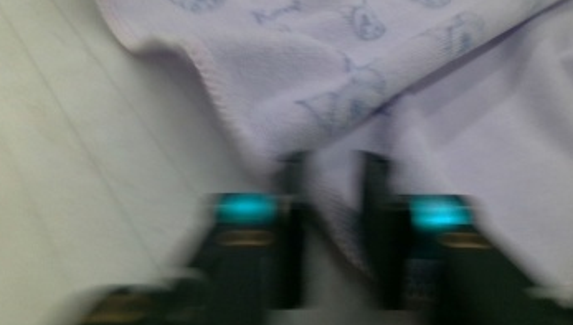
<question>The point at (421, 47) is how far from the camera? Reply in plain English.</question>
<answer>It's roughly 14 cm from the lens.</answer>
<question>depth check: the point at (37, 132) vs the cloth at (463, 91), which is farther
Reply in plain English.</question>
<answer>The cloth at (463, 91).</answer>
<question>depth from camera for the point at (111, 22)
Reply in plain English.</question>
<answer>I'd estimate 15 cm.</answer>
<question>Say the depth of the point at (142, 215). Reply in plain English.</question>
<answer>Close to 11 cm.</answer>
<question>does the point at (350, 169) sit further than 4 cm away from the lens</question>
<answer>Yes</answer>
<question>need distance the point at (421, 47) to the point at (111, 22)
Reply in plain English.</question>
<answer>They're about 12 cm apart.</answer>
<question>What's the distance to the point at (123, 251) from the camera position? Reply in plain English.</question>
<answer>About 10 cm.</answer>
